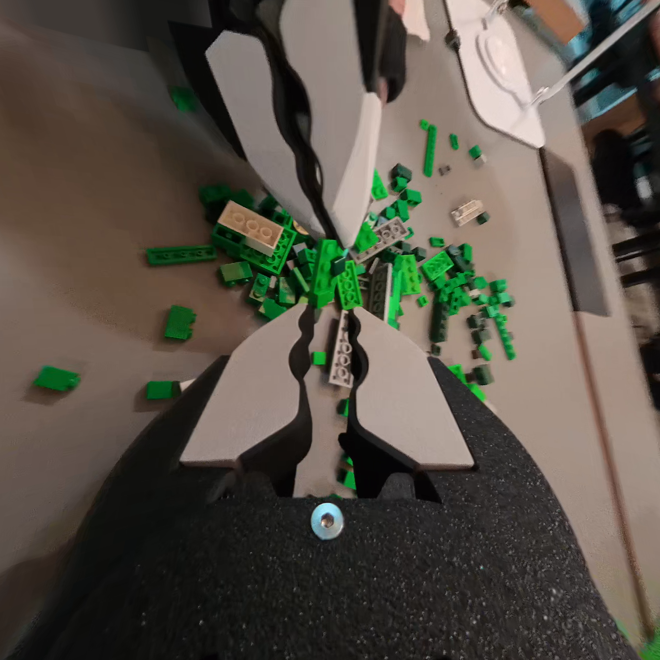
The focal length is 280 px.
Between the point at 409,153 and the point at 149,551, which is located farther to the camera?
the point at 409,153

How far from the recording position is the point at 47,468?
0.365 feet

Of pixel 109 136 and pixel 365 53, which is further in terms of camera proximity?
pixel 109 136

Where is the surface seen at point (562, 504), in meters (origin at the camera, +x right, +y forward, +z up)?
(0.218, 0.260, -0.164)

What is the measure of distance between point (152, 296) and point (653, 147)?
1.994 metres

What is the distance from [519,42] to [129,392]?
71.7cm

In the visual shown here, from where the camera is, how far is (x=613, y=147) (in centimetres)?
159.5

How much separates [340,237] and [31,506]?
0.164m

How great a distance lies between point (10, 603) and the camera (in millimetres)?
100

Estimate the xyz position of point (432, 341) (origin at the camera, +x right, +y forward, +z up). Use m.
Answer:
(0.084, 0.226, -0.010)

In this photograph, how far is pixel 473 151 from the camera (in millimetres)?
307

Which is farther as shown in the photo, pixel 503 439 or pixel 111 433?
pixel 111 433

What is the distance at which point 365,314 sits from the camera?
11.7 centimetres

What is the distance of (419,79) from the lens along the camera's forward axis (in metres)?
0.293

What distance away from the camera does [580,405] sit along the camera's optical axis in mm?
312

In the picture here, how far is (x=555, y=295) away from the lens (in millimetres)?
338

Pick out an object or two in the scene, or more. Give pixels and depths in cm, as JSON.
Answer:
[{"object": "worktop", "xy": [89, 200], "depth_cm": 13.5}]

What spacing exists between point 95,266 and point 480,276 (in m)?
0.298
